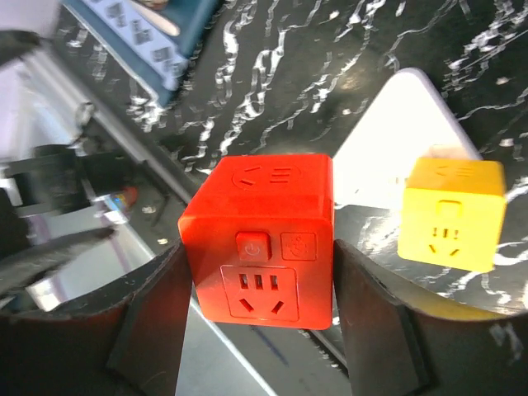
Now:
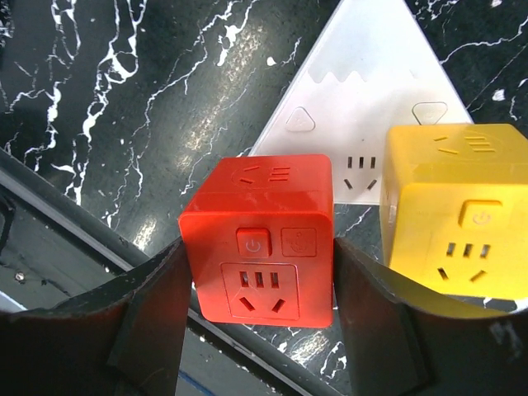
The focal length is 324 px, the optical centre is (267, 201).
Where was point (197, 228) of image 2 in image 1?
moved
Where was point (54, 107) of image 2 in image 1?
[207, 132]
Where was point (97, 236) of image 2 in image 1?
hidden
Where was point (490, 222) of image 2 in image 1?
[455, 214]
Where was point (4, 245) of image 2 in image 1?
[158, 219]
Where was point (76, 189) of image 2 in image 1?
hidden
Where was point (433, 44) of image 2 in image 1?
[454, 106]
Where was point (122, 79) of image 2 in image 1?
[252, 117]
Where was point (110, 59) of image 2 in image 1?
[246, 105]
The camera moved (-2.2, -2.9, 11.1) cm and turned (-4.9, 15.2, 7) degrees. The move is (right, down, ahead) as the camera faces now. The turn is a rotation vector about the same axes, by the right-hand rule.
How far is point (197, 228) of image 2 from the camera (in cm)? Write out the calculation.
In image 1: it moved, so can't triangulate
Estimated depth ≈ 12.6 cm
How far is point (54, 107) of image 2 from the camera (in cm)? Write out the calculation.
In image 1: (207, 132)
Lens distortion: small
Corrected for the turn = (207, 132) rotated by (4.9, -15.2, -7) degrees = (98, 109)
Disparity in x = 98 - 54 = 44 px
Pixels from centre = 98 - 267 = -169 px
Depth = (focal length * move right - pixels from centre * move ahead) / disparity = (324 * (-2.2) - (-169) * 11.1) / 44 = (-712.8 - (-1875.9)) / 44 = 1163.1 / 44 = 26.4 cm
